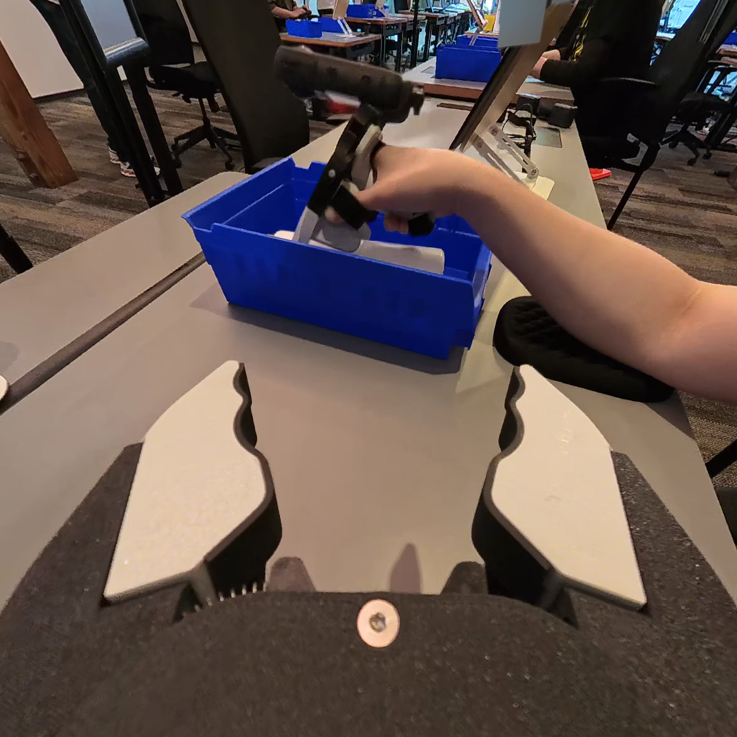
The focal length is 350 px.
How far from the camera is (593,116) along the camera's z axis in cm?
166.9

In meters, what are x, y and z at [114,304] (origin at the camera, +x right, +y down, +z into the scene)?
(-0.287, -0.070, 0.410)

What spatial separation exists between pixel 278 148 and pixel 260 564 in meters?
1.46

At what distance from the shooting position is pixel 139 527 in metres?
0.07

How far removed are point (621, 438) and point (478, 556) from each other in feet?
0.60

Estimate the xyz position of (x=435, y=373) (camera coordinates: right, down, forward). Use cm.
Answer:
(6.9, 0.7, 35.2)

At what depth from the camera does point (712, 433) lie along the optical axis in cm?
116.0

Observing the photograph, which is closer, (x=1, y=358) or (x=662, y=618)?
(x=662, y=618)

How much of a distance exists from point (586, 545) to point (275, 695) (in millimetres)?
56

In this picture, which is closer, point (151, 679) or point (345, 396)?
point (151, 679)

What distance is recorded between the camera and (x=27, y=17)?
3448mm

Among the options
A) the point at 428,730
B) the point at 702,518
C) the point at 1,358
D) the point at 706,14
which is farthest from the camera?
the point at 706,14

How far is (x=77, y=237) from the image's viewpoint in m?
1.96

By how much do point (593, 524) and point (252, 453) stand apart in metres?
0.07

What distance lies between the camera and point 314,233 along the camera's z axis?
34.6 cm

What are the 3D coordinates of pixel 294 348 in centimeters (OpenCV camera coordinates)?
(-7.7, -1.9, 37.1)

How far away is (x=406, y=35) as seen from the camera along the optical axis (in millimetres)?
5149

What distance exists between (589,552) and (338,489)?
0.22 meters

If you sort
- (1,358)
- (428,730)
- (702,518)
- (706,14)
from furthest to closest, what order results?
(706,14) > (1,358) > (702,518) > (428,730)

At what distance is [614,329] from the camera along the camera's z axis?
0.30 meters

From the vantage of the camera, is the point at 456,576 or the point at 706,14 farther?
the point at 706,14

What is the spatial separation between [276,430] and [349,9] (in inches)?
211.89

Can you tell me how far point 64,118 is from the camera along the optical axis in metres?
3.49
